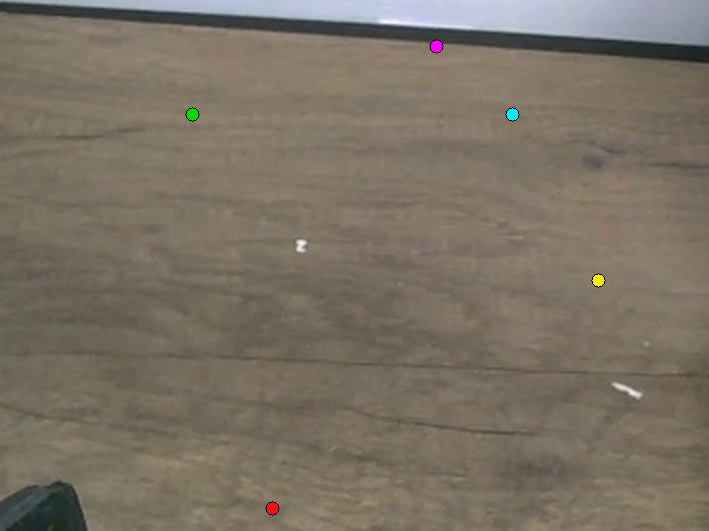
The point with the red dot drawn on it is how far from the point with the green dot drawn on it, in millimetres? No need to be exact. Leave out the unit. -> 238
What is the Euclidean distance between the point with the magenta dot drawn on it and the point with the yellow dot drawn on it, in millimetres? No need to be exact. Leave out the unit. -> 194
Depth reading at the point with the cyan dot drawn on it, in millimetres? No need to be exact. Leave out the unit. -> 468
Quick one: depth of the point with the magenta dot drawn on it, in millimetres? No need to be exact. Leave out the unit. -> 501
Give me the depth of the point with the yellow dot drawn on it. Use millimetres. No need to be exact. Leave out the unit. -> 404
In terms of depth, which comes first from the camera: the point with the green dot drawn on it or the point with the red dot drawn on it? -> point with the red dot drawn on it
